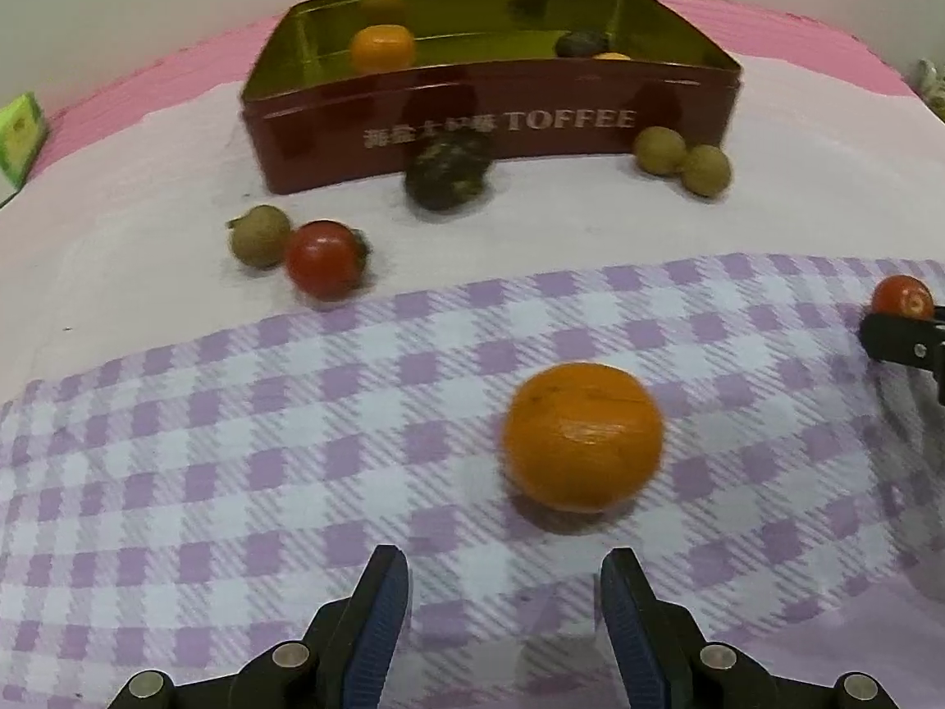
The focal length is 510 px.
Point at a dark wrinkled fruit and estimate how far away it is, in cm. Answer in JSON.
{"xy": [448, 174], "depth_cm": 17.4}
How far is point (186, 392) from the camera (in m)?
0.155
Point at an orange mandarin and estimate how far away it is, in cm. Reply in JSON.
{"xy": [583, 436], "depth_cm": 11.3}
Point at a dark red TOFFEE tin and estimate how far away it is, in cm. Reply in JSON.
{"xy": [499, 130], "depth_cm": 19.5}
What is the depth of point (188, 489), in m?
0.141
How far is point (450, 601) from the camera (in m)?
0.129
